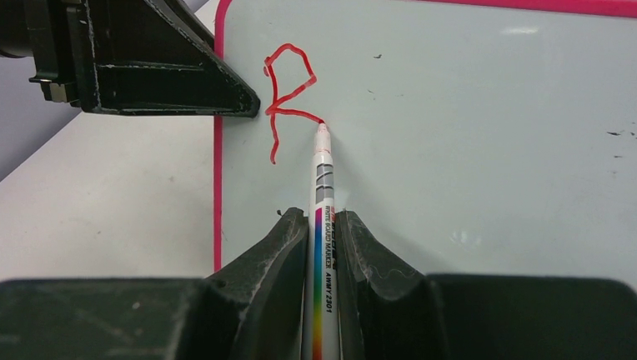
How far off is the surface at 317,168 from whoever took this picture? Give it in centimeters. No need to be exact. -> 15 cm
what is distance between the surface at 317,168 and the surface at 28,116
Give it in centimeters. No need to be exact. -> 54 cm
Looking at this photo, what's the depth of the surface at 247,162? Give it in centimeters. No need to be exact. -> 22 cm
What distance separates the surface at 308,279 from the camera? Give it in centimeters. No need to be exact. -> 11 cm
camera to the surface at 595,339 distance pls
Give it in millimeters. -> 29 mm
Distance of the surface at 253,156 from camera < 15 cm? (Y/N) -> N
